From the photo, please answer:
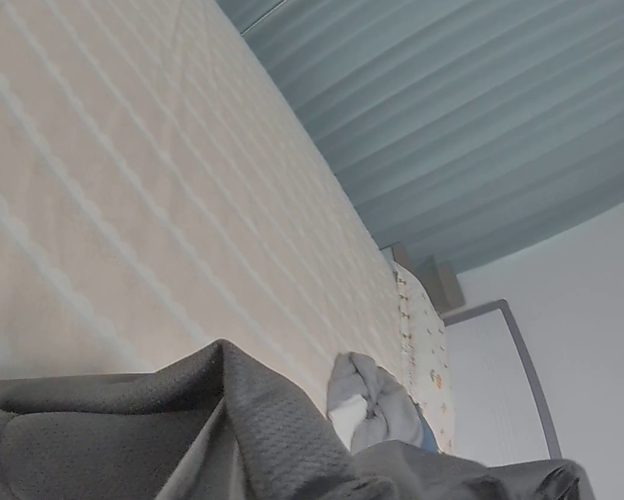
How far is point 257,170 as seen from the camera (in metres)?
0.614

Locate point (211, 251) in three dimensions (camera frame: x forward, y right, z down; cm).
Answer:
(39.9, -13.4, 0.2)

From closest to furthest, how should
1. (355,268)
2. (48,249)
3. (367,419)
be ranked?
1. (48,249)
2. (367,419)
3. (355,268)

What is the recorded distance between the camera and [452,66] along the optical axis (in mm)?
1152

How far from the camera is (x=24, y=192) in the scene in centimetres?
19.4

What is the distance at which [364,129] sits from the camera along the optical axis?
1362 millimetres

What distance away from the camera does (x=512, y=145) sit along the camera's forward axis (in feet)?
4.347

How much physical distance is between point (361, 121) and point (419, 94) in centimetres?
28.2

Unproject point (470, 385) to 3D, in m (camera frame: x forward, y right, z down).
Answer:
(1.239, 0.696, 0.581)

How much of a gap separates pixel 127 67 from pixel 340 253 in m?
0.684

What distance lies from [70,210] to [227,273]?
220 mm

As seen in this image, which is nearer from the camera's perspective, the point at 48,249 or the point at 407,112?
the point at 48,249

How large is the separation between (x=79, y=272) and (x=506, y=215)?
183.9cm

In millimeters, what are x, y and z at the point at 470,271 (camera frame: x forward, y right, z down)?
(1780, 947, 133)

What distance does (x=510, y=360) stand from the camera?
122.5 cm

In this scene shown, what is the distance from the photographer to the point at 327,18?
1084 mm

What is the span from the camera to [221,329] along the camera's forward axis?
36.2 cm

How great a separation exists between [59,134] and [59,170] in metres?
0.045

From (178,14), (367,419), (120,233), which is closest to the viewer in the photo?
(120,233)

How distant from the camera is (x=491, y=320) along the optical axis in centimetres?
143.3

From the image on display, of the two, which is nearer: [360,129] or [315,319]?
[315,319]

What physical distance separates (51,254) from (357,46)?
133.5 centimetres

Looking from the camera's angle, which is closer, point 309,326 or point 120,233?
point 120,233
